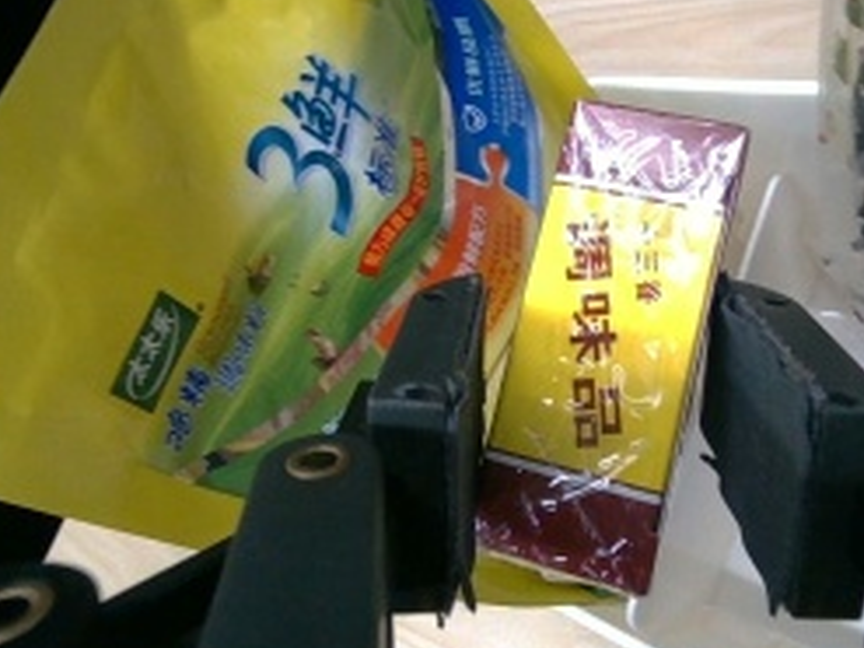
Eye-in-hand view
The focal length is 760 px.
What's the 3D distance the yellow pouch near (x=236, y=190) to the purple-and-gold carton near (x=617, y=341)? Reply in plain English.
My estimate is 7.2 cm.
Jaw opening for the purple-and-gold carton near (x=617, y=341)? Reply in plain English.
2.3 cm
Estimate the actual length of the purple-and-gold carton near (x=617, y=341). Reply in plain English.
5.9 cm.
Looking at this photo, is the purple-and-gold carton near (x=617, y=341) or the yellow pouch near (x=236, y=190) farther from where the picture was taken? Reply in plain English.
The yellow pouch is the more distant one.
